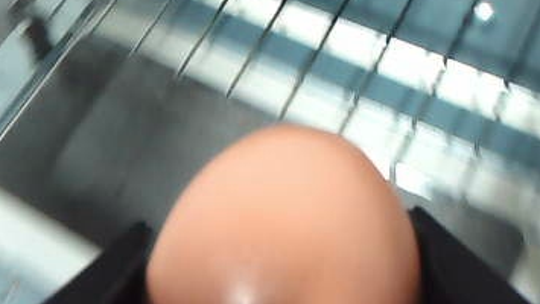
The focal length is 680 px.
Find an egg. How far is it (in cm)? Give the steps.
Pixel: (282, 275)
Endpoints: (146, 281), (419, 281)
Span in the image = 419 − 146 = 273 px
Actual span ≈ 3.7 cm
Depth = focal length × actual span ÷ span in the image = 680 × 3.7 ÷ 273 = 9.2 cm
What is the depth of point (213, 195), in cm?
9.6
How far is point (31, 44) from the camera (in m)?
0.39
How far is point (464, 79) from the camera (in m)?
0.27
